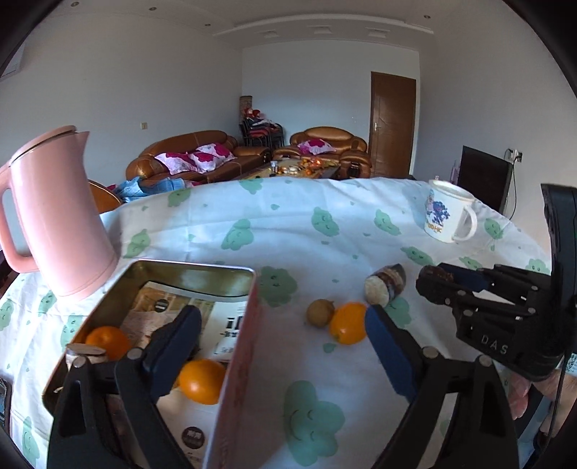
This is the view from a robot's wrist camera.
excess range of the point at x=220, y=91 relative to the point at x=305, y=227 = 2.80 metres
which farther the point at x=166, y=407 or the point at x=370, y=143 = the point at x=370, y=143
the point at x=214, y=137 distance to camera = 3.02 metres
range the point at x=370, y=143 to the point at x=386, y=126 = 0.49 metres
